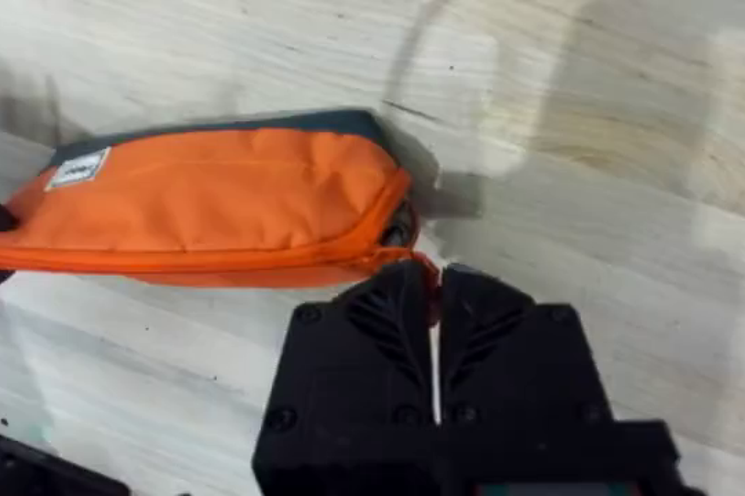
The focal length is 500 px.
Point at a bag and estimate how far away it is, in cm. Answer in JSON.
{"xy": [221, 193], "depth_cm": 21.9}
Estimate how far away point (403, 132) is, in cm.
26.5
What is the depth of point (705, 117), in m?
0.234
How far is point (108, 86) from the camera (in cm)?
28.8
